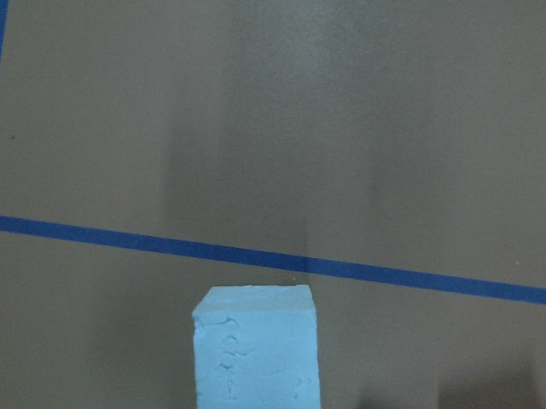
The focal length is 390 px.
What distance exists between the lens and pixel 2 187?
0.259 metres

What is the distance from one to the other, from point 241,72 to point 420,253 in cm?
16.4

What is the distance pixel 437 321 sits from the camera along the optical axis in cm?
25.2

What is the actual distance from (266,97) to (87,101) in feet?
0.386

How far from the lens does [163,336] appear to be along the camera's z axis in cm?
25.6

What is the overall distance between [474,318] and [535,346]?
4.3 centimetres

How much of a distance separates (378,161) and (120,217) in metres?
0.171

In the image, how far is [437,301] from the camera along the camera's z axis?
0.252 meters

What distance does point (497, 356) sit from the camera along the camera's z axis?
0.251m

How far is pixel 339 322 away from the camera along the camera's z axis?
253 mm

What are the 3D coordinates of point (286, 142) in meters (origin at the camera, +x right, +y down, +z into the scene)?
(0.008, -0.039, 0.255)

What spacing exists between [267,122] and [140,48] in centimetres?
9.7

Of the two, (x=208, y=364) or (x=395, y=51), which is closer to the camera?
(x=208, y=364)

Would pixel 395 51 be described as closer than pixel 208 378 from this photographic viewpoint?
No

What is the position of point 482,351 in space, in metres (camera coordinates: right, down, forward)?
(0.134, 0.095, 0.251)

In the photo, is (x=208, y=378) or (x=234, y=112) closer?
(x=208, y=378)

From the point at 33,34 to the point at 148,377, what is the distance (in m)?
0.238

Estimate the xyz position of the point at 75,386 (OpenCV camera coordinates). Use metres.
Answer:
(-0.130, 0.121, 0.257)

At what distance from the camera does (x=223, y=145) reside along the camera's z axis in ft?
0.838

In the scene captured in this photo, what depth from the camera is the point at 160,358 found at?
25.6 centimetres

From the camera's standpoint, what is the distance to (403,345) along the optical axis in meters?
0.252
